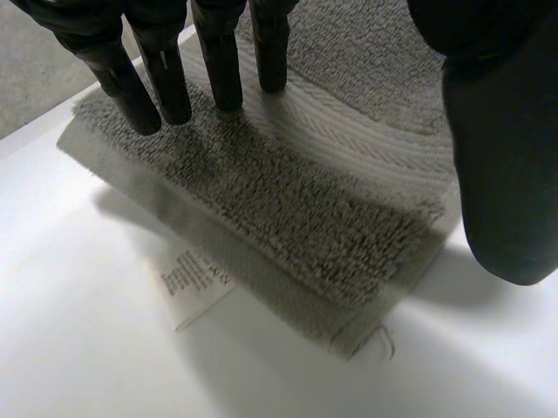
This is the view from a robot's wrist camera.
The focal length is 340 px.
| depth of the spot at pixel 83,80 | 587mm. |
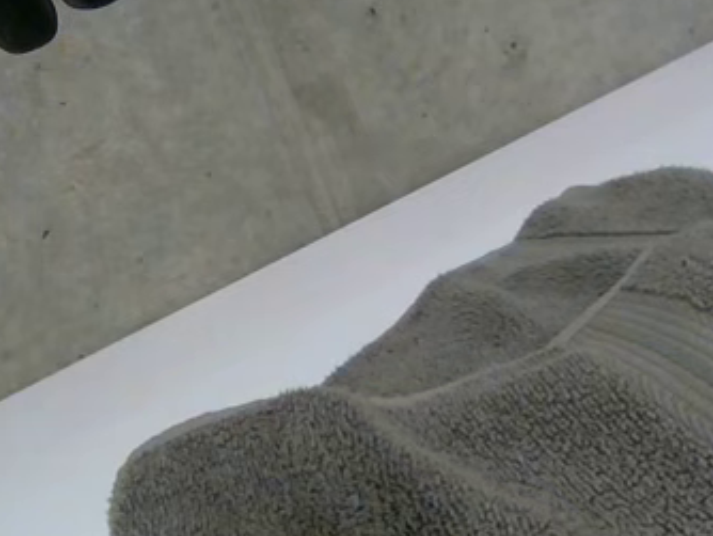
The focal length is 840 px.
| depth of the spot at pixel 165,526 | 293mm. |
